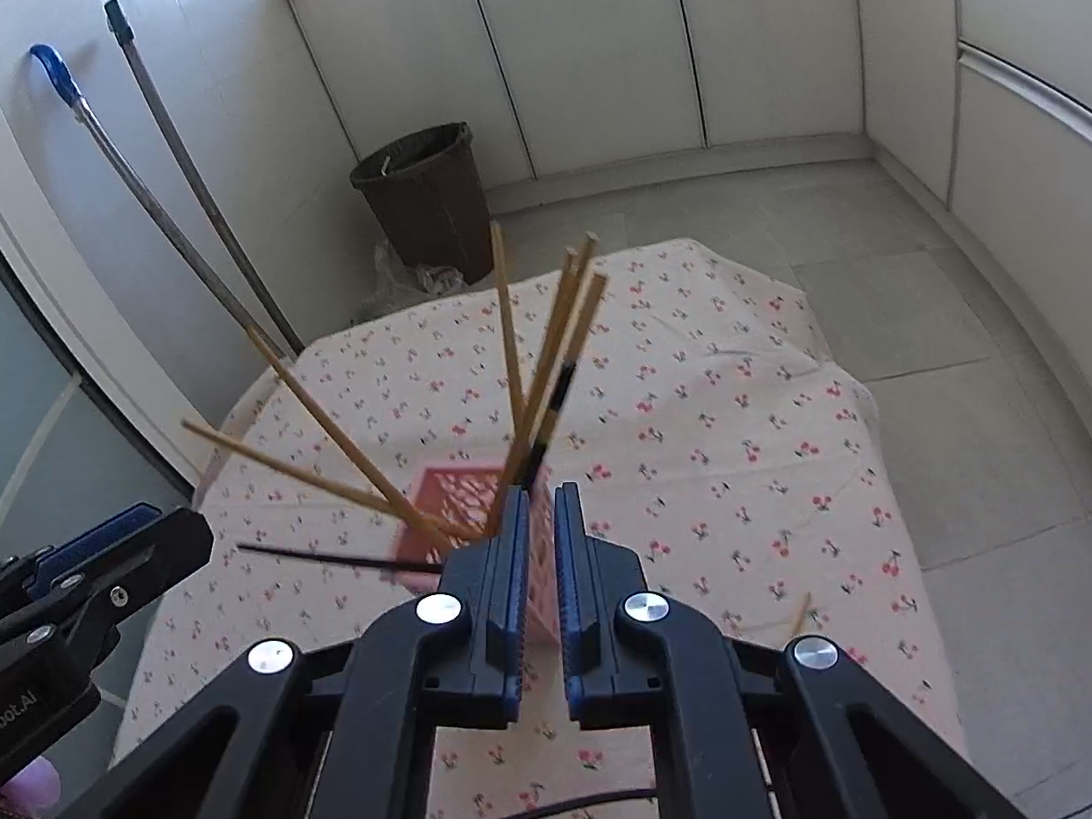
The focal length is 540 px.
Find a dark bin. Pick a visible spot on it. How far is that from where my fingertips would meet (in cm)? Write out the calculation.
Where the fingertips would meet: pixel (545, 520), depth ≈ 12.9 cm
Dark bin: pixel (420, 185), depth ≈ 95.1 cm
Ahead = object depth - fingertip depth = 95.1 - 12.9 = 82.2 cm
Right of the fingertips ≈ -22.5 cm
Down from the fingertips ≈ -38.2 cm
Distance = sqrt(ahead^2 + right^2 + down^2) = sqrt(82.2^2 + (-22.5)^2 + (-38.2)^2) = 93.4 cm
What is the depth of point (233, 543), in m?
0.43
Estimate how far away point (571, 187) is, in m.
1.25
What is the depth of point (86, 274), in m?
0.40
